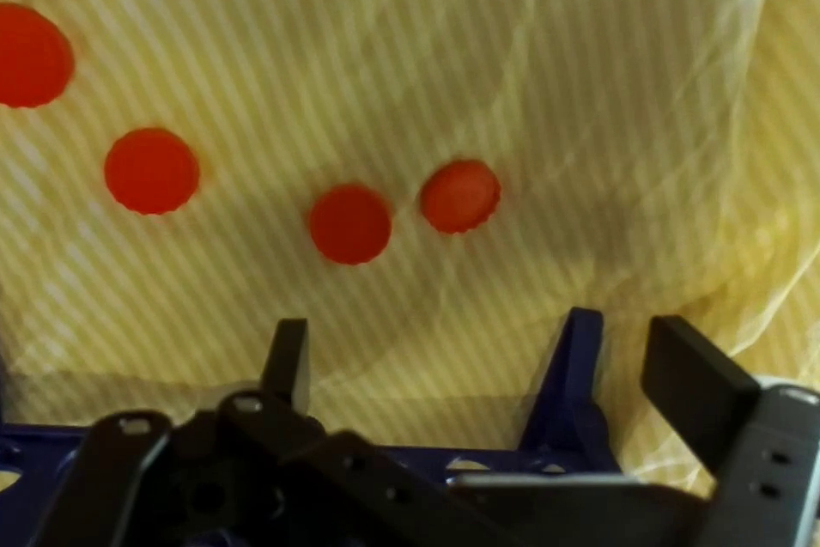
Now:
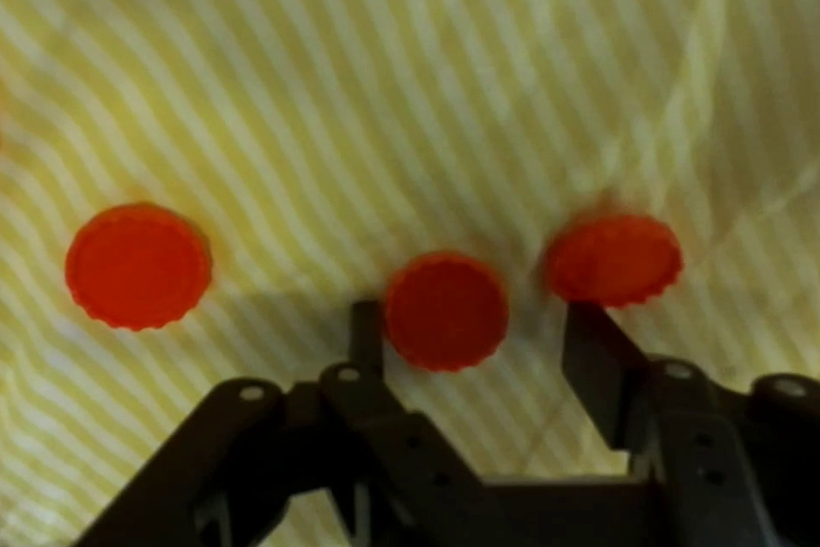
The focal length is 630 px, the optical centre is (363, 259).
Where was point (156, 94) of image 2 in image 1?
[180, 59]
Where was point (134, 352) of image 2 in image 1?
[138, 232]
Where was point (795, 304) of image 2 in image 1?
[566, 240]
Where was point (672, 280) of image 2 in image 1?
[494, 213]
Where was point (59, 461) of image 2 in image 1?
[71, 308]
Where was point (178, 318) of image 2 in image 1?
[173, 209]
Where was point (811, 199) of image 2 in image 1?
[574, 172]
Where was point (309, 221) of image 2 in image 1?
[268, 153]
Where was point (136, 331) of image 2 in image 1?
[143, 216]
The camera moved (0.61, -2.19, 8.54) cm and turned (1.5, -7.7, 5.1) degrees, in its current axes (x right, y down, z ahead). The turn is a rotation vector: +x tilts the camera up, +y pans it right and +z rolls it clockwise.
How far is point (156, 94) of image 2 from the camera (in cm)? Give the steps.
Match in image 1: (180, 59)
Lens distortion: small
Without the rotation = (180, 59) rotated by (-1.5, 7.7, -5.1) degrees = (254, 95)
Parallax in x = 254 - 156 = 98 px
Pixels from centre = 254 - 363 = -109 px
Depth = (focal length * move right - pixels from centre * move ahead) / parallax = (630 * 0.61 - (-109) * 8.54) / 98 = (384.3 - (-930.86)) / 98 = 1315.16 / 98 = 13.4 cm
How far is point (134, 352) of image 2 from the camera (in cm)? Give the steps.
Match in image 1: (138, 232)
Lens distortion: small
Without the rotation = (138, 232) rotated by (-1.5, 7.7, -5.1) degrees = (229, 265)
Parallax in x = 229 - 134 = 95 px
Pixels from centre = 229 - 363 = -134 px
Depth = (focal length * move right - pixels from centre * move ahead) / parallax = (630 * 0.61 - (-134) * 8.54) / 95 = (384.3 - (-1144.36)) / 95 = 1528.66 / 95 = 16.1 cm
